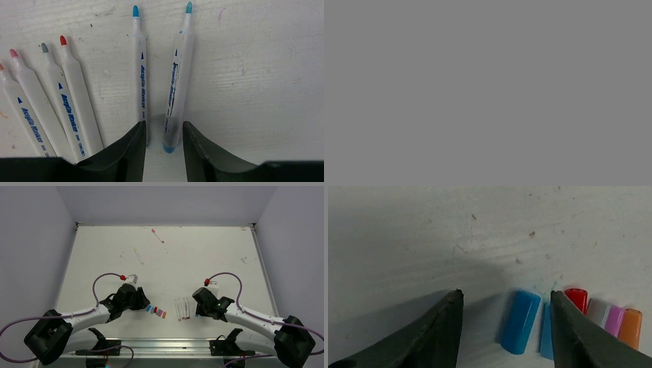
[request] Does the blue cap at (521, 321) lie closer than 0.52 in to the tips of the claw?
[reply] nope
